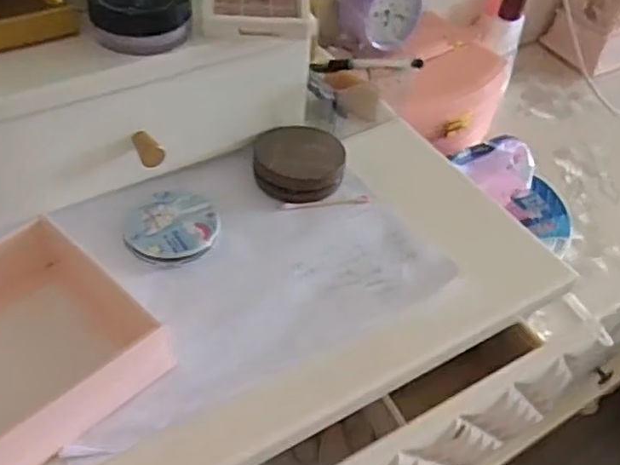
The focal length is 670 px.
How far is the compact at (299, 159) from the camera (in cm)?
54.5
